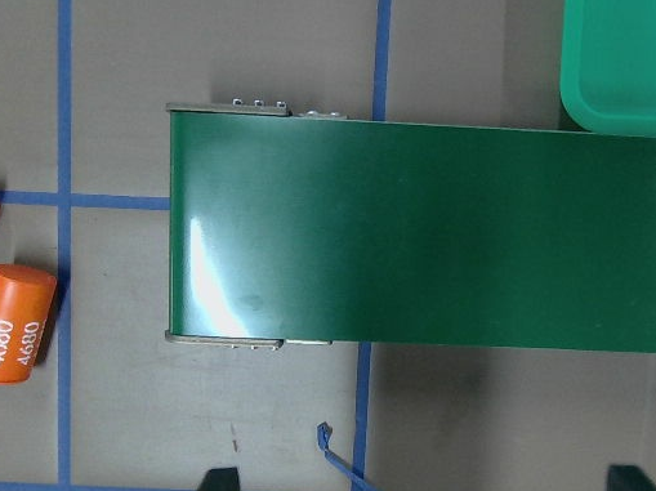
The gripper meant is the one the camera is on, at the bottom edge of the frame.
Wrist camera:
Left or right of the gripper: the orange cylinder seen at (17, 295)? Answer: Left
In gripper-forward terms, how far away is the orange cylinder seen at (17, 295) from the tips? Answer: 10.7 in
